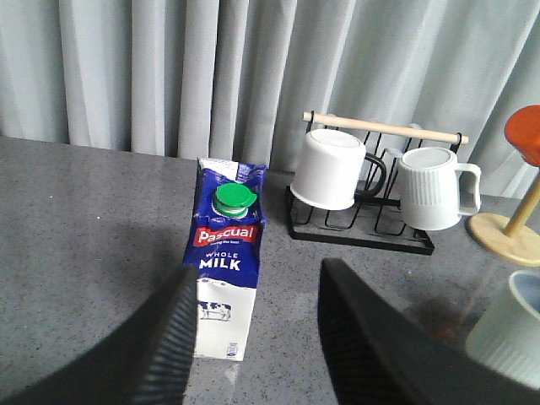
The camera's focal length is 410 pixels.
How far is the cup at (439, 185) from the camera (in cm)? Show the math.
True size ≈ 11.8 cm
Endpoints: (439, 148), (439, 229)
Size in pixels = 229 − 148 = 81 px
Distance = focal length × true size ÷ size in pixels = 410 × 11.8 ÷ 81 = 59.7 cm
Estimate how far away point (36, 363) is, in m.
0.398
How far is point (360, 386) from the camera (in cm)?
8.2
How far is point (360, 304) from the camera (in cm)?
9.1
